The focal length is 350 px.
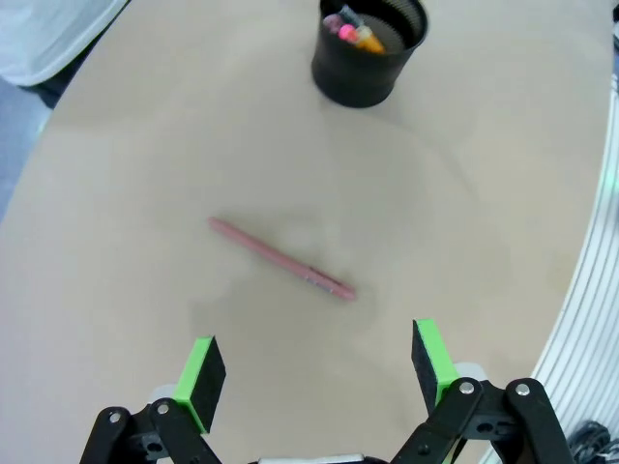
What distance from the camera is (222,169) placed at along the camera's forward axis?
305mm

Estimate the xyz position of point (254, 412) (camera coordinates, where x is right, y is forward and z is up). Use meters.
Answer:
(-0.054, 0.298, -0.160)

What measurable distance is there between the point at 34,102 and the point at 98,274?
1.550 meters

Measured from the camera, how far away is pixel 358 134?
1.028 ft

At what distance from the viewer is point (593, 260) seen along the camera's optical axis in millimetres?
454

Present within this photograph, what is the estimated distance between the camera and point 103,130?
300 mm

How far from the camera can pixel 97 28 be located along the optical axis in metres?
0.396

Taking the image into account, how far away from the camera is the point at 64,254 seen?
293 mm

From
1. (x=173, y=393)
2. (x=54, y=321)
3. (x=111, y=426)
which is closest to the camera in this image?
(x=111, y=426)

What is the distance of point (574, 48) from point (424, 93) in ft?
0.923

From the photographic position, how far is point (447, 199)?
1.036 feet

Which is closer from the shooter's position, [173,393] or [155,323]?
[173,393]

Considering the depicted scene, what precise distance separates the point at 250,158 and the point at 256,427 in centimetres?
25.2

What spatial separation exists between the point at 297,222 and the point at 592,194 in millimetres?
356

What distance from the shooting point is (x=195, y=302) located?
0.299 m

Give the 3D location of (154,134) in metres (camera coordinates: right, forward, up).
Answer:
(-0.152, 0.302, 0.101)

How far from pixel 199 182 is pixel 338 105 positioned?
0.146 meters

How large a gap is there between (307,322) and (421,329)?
0.186 m

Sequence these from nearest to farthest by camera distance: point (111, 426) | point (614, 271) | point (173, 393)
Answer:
point (111, 426)
point (173, 393)
point (614, 271)

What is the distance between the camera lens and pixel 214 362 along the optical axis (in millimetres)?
134

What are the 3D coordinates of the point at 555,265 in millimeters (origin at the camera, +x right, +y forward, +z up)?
(266, 321, -27)

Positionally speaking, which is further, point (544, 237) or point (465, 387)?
point (544, 237)
